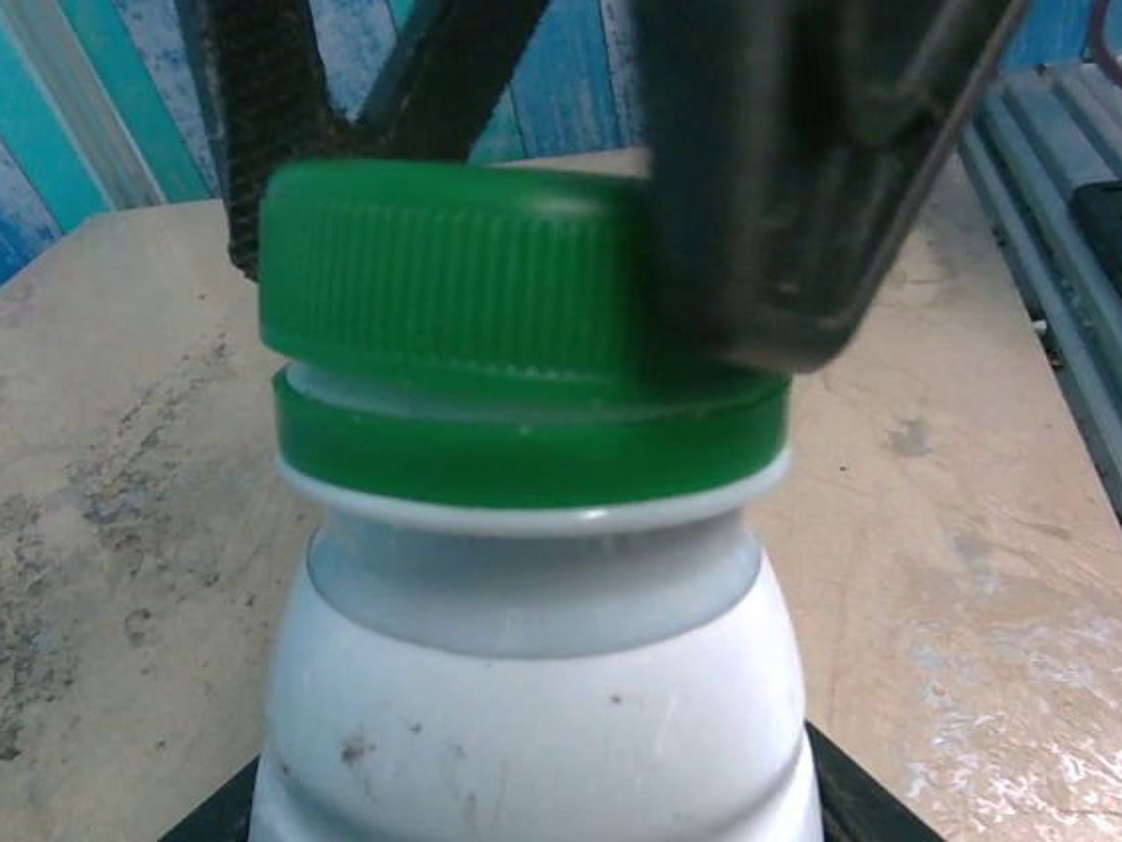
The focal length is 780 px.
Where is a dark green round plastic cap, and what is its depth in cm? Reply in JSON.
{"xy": [469, 326], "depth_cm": 4.3}
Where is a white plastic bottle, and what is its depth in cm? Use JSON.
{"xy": [535, 749], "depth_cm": 4.8}
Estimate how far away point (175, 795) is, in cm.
24.8
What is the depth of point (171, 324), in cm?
50.3
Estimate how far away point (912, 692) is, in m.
0.225
